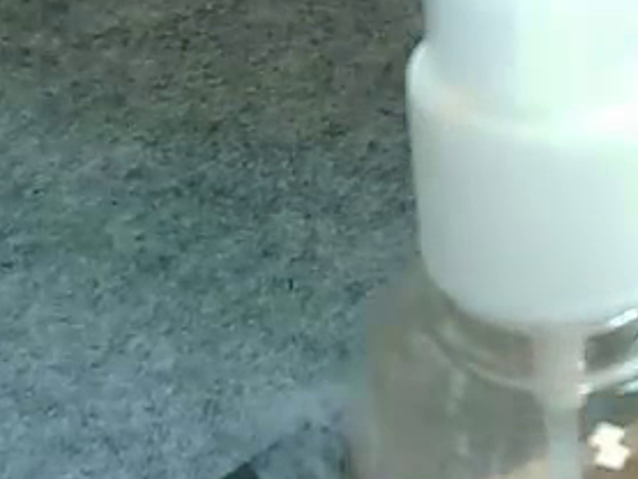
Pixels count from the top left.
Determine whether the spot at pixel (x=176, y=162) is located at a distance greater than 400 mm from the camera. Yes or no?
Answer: No.
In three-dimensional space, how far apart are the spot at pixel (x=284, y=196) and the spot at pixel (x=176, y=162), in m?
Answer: 0.033 m.
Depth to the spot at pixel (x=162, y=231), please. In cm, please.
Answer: 25.7 cm.
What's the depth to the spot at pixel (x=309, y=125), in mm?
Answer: 277 mm.
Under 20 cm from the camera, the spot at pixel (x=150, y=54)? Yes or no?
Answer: No.
